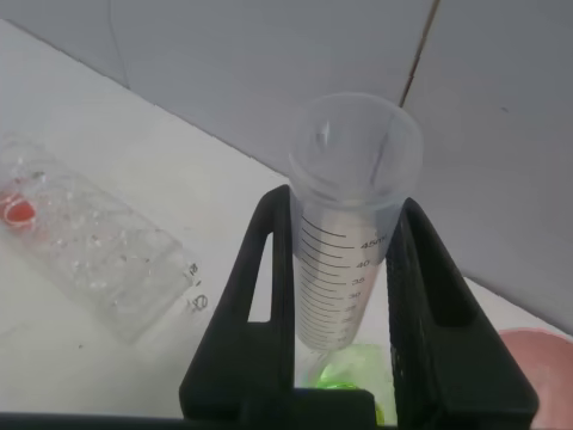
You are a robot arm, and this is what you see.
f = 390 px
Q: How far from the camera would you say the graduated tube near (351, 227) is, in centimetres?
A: Approximately 10.5 cm.
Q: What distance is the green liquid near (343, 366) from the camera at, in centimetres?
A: Its depth is about 35.1 cm.
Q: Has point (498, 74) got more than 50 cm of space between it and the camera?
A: No
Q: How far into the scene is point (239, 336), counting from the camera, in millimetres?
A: It's roughly 78 mm from the lens.
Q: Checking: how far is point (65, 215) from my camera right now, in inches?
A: About 15.3 in from the camera.
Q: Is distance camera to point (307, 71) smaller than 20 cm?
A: No
